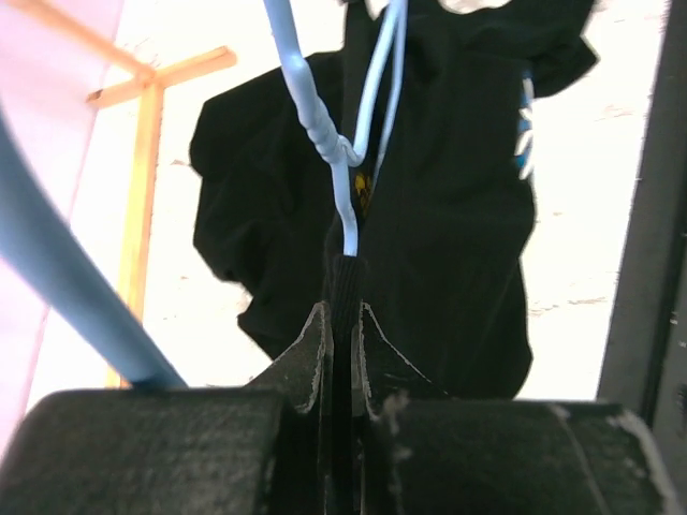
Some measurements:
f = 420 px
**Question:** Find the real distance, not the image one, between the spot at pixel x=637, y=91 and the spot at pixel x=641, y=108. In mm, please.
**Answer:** 14 mm.

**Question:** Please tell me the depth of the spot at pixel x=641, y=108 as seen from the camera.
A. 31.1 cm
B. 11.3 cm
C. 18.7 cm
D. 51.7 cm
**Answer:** A

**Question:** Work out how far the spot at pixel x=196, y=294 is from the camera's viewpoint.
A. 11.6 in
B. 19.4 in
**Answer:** B

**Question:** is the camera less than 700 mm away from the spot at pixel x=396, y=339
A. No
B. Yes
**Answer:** B

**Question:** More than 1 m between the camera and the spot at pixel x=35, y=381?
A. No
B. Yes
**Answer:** A

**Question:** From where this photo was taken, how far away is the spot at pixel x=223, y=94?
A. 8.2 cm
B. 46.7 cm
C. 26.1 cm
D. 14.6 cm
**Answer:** B

